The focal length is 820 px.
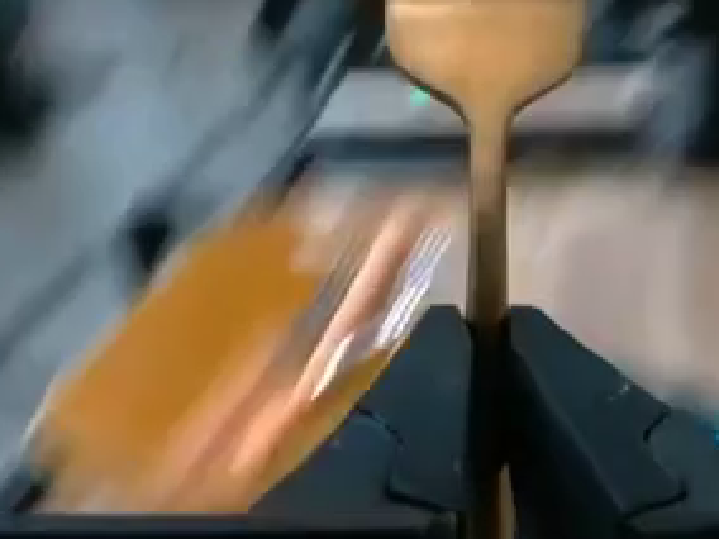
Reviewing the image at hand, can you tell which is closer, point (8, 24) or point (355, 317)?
point (355, 317)

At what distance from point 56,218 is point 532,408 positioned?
2897mm

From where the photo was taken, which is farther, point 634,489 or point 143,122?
point 143,122

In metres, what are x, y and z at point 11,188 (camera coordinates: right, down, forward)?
(-1.278, -0.305, 3.096)

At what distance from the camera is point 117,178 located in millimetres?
2987

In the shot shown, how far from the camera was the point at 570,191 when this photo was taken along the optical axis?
0.635 metres

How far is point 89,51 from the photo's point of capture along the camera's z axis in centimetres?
395.4

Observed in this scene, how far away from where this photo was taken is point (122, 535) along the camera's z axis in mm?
36

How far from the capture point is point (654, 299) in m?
0.501

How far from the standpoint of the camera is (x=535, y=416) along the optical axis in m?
0.081

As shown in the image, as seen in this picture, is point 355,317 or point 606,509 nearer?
point 606,509

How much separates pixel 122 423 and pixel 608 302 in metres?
0.292

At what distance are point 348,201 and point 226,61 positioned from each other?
10.984 feet

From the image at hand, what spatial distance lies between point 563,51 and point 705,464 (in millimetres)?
53

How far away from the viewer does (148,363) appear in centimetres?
44.9

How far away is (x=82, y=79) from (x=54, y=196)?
1111 millimetres

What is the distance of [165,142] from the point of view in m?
3.187

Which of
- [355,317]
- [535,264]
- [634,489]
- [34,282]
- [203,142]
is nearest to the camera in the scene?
[634,489]

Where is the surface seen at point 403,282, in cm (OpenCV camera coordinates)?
(2.6, 0.6, 46.1)

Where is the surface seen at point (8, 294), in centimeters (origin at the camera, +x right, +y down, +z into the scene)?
(-99.6, 6.7, 242.2)

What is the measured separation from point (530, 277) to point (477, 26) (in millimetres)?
462

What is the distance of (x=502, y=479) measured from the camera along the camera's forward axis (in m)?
0.095

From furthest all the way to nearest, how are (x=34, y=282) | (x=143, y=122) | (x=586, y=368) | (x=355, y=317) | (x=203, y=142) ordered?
(x=143, y=122) > (x=203, y=142) > (x=34, y=282) > (x=355, y=317) > (x=586, y=368)
